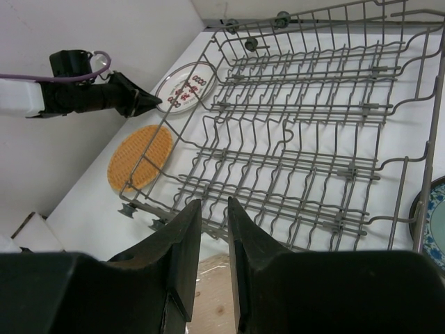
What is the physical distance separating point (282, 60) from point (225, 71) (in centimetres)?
14.7

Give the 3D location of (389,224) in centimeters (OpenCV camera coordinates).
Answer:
(21.2, 7.1, 34.9)

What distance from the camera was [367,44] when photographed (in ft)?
1.705

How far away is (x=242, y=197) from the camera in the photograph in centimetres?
46.6

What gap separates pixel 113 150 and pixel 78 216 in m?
0.183

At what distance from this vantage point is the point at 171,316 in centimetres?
8.5

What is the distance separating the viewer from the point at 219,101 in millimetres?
625

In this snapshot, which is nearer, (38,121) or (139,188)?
(139,188)

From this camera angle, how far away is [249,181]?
1.568 ft

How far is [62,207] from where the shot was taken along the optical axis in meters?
0.681

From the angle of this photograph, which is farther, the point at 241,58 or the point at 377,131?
the point at 241,58

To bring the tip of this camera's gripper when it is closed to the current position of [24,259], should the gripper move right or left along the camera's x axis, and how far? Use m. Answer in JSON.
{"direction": "left", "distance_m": 0.019}

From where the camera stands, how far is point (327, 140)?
17.80 inches

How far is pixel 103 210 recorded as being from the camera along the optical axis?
60.9 centimetres

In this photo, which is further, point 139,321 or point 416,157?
point 416,157

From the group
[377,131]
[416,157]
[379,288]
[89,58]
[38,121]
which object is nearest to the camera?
[379,288]

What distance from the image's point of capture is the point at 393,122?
0.418m

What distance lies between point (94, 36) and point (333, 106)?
1.905ft

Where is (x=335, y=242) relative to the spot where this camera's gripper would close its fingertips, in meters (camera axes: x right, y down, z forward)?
(0.154, 0.079, 0.216)

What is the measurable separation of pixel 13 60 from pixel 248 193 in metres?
0.560

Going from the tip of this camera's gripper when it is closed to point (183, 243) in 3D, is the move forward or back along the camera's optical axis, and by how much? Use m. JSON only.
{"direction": "back", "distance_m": 0.053}

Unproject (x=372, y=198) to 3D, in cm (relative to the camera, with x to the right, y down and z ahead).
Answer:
(20.4, 4.1, 37.5)

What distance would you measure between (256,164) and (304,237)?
15.8 centimetres

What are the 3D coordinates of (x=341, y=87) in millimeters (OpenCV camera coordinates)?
(212, -147, 495)

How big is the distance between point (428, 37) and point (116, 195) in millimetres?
669

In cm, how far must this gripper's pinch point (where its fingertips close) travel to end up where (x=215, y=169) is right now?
37.2

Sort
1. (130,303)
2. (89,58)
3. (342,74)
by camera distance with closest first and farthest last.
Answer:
(130,303)
(342,74)
(89,58)
